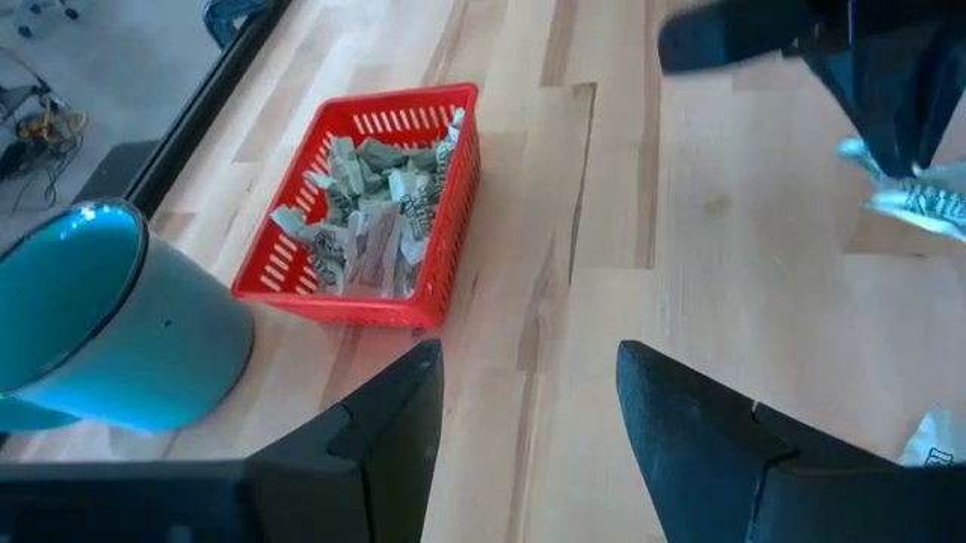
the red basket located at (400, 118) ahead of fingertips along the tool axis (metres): 0.239
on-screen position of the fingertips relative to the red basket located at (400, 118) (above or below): below
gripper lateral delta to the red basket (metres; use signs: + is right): -0.068
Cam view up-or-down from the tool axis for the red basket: up
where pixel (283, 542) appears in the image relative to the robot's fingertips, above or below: below
